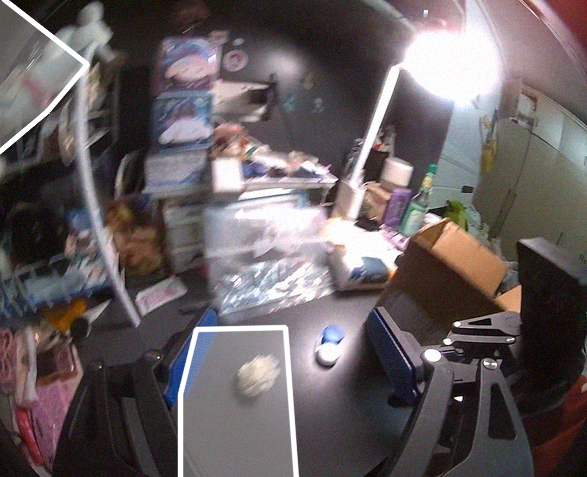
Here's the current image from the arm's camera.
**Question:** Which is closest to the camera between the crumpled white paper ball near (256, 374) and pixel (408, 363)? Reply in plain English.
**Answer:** Pixel (408, 363) is closer.

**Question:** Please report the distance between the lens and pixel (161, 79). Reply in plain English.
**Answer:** Depth: 195 millimetres.

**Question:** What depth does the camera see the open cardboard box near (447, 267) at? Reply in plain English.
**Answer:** I'd estimate 205 millimetres.

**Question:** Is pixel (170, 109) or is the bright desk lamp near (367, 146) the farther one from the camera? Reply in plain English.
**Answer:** I think the bright desk lamp near (367, 146).

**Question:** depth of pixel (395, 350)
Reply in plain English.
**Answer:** Around 80 millimetres.

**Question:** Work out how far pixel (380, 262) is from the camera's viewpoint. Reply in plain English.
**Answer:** About 409 millimetres.

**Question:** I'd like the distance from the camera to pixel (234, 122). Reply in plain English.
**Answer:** 435 millimetres.

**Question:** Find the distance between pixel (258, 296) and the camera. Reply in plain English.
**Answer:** Pixel (258, 296) sits about 341 millimetres away.

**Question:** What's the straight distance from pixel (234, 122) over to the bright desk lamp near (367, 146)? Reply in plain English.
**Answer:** It's about 302 millimetres.

